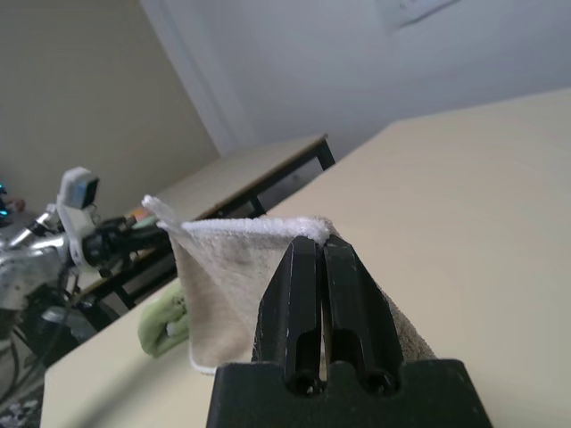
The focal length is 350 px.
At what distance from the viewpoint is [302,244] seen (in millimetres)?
112

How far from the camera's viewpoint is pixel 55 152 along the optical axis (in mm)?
2178

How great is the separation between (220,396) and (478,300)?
1.300 feet

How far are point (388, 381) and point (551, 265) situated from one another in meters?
0.417

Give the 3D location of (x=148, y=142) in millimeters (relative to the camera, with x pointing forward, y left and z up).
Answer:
(2499, 956, 525)

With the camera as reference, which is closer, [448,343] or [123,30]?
[448,343]

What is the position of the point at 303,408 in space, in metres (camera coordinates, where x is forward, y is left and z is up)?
(0.058, -0.003, -0.032)

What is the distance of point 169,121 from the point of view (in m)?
2.581

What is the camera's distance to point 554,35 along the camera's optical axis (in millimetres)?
979

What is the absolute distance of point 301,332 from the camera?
0.257ft

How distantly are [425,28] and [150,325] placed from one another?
1.261m

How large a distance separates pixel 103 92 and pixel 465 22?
7.012ft

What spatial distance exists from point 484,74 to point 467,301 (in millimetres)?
1068

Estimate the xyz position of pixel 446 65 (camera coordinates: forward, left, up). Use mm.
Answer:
(1232, -576, 531)

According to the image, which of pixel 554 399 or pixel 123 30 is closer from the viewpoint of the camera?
pixel 554 399

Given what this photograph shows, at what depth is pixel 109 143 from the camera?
2351 mm

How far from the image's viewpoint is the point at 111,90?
232.9 centimetres

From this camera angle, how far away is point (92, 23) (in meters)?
2.233

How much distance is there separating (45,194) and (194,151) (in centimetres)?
102.5

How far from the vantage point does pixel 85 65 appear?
222.9 centimetres

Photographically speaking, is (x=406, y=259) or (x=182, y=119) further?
(x=182, y=119)

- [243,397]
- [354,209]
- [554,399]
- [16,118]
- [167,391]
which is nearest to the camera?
[243,397]

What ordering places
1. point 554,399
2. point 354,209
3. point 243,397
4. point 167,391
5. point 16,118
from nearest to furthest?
point 243,397 < point 554,399 < point 167,391 < point 354,209 < point 16,118
